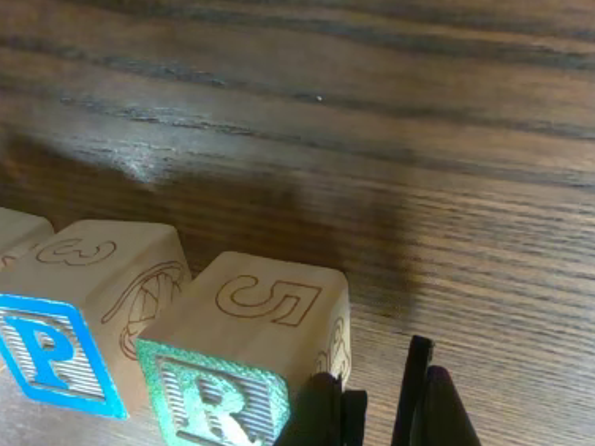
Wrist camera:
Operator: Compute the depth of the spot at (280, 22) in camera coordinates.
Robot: 8.6 cm
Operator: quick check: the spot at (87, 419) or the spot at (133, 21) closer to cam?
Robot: The spot at (133, 21)
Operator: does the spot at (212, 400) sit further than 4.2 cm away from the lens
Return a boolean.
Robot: True
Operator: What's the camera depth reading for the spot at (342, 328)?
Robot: 10.3 cm
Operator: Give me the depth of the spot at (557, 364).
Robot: 9.6 cm
